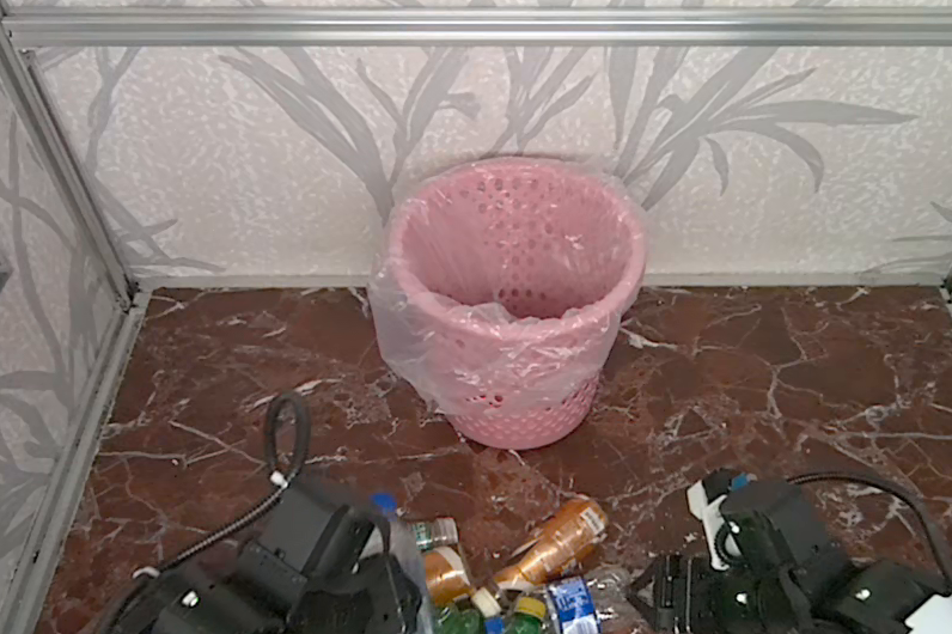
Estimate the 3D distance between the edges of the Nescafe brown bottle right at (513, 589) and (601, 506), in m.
0.126
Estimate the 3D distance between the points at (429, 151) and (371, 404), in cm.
33.2
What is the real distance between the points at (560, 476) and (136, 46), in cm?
69.7
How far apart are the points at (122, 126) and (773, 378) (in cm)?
87.9
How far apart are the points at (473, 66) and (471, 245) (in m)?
0.210
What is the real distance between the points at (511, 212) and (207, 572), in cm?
62.9
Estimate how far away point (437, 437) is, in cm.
107.9
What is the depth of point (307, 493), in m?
0.573
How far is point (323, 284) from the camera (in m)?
1.251
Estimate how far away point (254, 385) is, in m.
1.134
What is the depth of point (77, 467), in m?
1.078
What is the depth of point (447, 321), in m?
0.853
